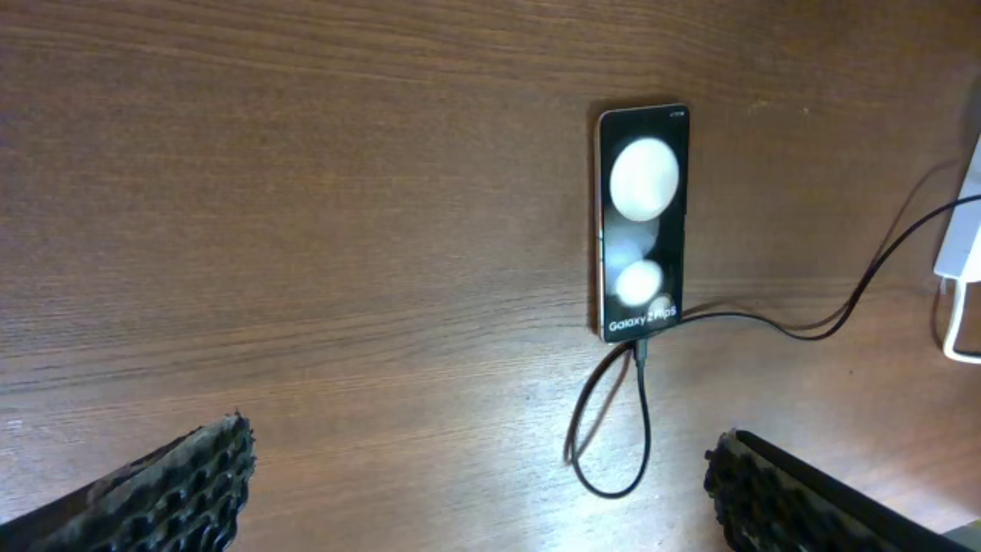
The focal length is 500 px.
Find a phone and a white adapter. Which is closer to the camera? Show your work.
Phone: pixel (641, 132), depth ≈ 32.5 cm
White adapter: pixel (958, 258), depth ≈ 48.4 cm
Compare the depths: 32.5 < 48.4
Closer: phone
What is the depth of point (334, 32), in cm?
25.4
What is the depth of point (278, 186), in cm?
26.5
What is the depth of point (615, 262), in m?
0.347
